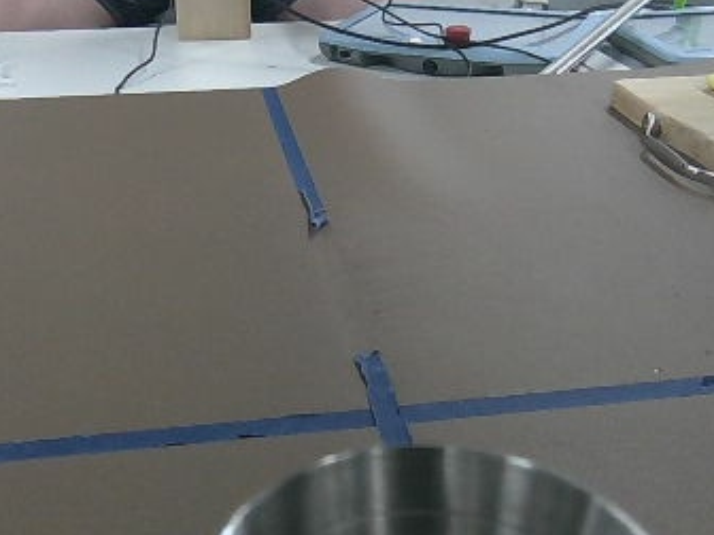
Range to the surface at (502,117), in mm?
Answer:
621 mm
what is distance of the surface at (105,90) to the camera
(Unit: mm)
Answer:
1055 mm
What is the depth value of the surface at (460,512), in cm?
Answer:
12 cm
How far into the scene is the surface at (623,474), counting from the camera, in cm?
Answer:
30 cm
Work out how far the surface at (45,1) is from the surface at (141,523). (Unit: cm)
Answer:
120 cm
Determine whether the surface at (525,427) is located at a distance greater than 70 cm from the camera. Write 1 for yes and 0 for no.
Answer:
0
